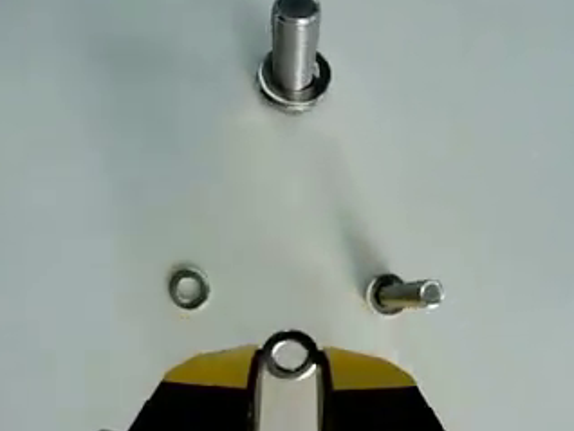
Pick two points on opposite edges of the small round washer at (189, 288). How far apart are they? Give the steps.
True span ≈ 2.2 cm
Edge pixels: (189, 265), (189, 311)
Span in the image = 311 - 265 = 46 px
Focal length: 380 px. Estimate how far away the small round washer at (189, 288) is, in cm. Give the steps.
Depth = focal length · true span / span in the image = 380 · 2.2 / 46 = 18.2 cm
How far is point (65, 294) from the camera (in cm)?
17.2
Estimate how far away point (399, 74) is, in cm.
20.2
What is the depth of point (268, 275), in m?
0.17
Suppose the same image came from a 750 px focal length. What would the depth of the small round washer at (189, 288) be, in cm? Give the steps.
Depth = focal length · true span / span in the image = 750 · 2.2 / 46 = 35.9 cm
